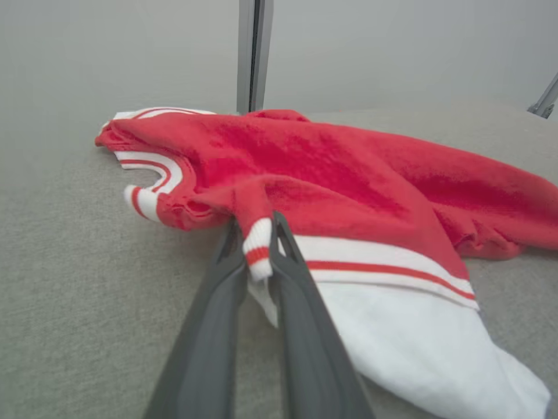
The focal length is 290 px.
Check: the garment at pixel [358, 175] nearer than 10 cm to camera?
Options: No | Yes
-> No
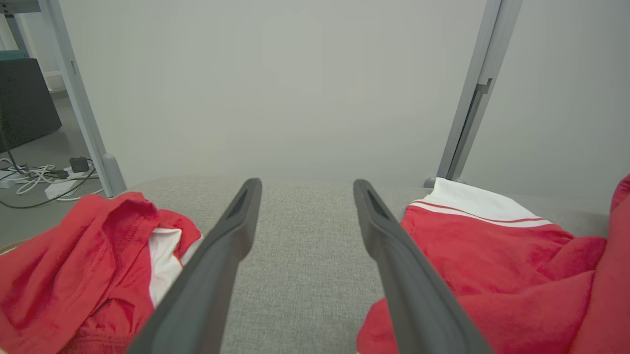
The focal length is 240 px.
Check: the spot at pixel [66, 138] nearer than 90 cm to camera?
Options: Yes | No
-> No
